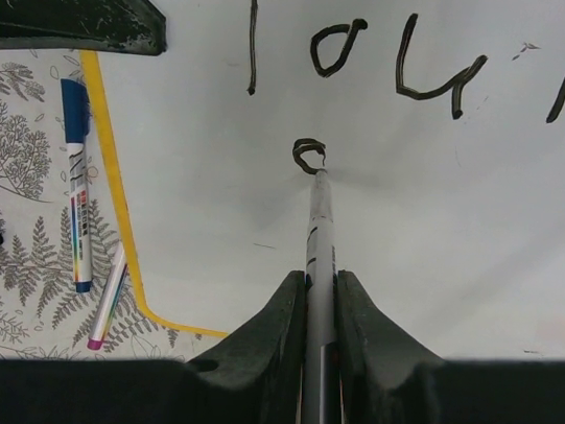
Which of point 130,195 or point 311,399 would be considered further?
point 130,195

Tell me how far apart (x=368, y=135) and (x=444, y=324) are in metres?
0.15

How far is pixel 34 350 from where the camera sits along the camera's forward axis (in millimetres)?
323

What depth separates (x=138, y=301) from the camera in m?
0.28

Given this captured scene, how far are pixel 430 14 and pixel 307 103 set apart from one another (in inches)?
1.95

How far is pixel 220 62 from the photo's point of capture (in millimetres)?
153

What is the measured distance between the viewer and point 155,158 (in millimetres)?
190

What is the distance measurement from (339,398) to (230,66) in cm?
11.0

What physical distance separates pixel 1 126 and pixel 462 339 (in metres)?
0.33

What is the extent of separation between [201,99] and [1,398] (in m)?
0.14

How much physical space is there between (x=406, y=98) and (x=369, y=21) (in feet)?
0.10

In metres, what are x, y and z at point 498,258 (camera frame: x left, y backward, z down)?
(-0.104, -0.208, 0.022)

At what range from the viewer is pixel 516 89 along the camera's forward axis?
144 mm

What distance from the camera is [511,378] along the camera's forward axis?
0.03 m

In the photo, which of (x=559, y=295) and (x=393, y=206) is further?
(x=559, y=295)

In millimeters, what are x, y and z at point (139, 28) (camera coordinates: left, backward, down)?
(43, -142, -55)

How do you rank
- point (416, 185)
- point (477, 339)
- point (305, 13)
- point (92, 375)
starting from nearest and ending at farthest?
point (92, 375), point (305, 13), point (416, 185), point (477, 339)

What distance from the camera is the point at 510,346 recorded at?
0.27 m

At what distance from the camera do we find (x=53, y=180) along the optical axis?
0.32 metres

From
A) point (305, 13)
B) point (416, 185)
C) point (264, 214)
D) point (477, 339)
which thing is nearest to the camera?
point (305, 13)

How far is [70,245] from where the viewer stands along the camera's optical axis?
32.2 cm

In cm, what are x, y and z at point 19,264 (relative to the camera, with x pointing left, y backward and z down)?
(17.8, -32.3, 3.6)
